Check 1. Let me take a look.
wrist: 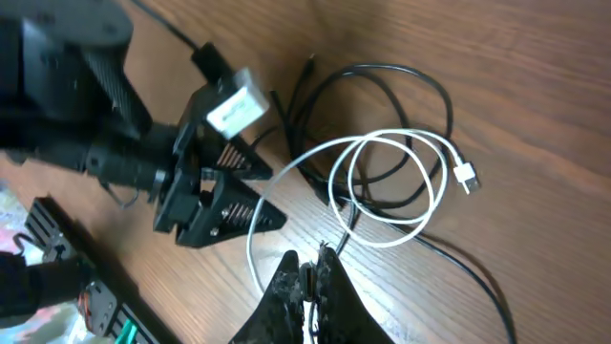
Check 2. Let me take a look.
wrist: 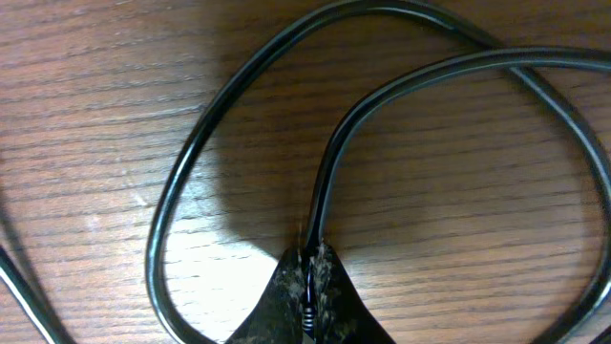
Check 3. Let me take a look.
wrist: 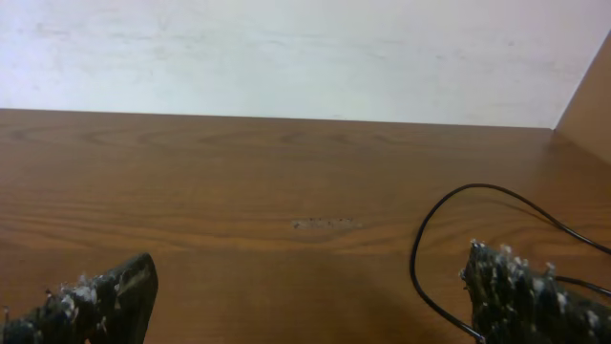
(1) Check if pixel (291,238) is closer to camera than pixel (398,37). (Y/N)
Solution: Y
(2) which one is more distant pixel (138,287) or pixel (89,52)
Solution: pixel (89,52)
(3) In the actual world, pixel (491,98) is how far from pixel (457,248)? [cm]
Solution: 38.2 centimetres
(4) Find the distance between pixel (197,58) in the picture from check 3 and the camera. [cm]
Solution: 53.5 centimetres
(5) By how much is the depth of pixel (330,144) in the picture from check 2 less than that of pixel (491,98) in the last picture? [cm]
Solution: 50.1 centimetres
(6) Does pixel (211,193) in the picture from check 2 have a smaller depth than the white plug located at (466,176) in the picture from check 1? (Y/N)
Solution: Y
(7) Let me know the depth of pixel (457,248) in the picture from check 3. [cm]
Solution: 33.7 centimetres
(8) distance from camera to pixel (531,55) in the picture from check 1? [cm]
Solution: 26.5 centimetres
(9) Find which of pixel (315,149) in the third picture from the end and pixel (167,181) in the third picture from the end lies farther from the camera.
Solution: pixel (315,149) in the third picture from the end
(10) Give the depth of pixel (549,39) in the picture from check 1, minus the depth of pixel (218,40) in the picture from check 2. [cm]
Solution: 18.6 centimetres
